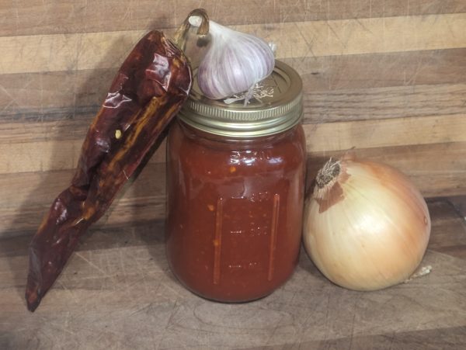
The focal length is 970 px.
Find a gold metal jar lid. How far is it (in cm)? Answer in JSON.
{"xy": [251, 116], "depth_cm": 53.6}
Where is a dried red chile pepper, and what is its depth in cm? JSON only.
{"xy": [112, 152], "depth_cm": 55.2}
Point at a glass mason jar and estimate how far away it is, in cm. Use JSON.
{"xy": [236, 190], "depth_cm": 55.7}
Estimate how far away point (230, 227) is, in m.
0.571
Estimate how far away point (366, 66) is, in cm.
63.0
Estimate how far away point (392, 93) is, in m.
0.645
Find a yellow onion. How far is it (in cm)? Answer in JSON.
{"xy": [365, 225], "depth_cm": 58.9}
